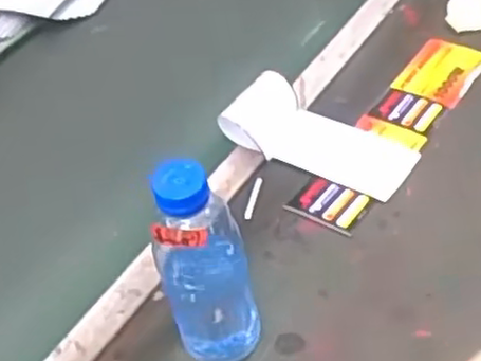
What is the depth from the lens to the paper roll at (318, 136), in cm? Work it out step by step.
Edges: (237, 96), (397, 188)
Actual size across the line of sight: about 20.8 cm
Size in the image = sqrt((397 - 237)^2 + (188 - 96)^2) = 185 px
Focal length: about 750 px
Distance from the camera = focal length * actual size / size in the image = 750 * 20.8 / 185 = 84.3 cm
